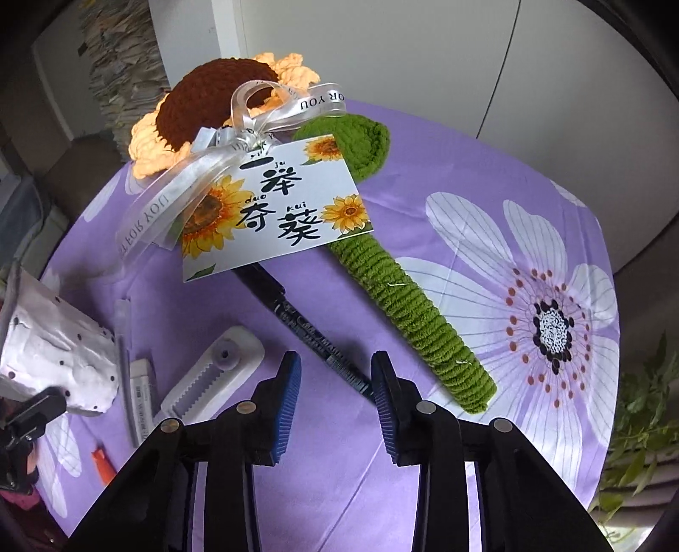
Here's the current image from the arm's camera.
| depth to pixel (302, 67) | 191 millimeters |
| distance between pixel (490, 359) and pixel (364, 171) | 161 millimeters |
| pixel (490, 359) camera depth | 136 millimeters |
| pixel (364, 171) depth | 188 millimeters |
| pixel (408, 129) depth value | 237 millimeters |
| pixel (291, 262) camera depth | 162 millimeters |
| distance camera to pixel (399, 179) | 198 millimeters |
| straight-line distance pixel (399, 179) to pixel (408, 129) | 93 millimeters |
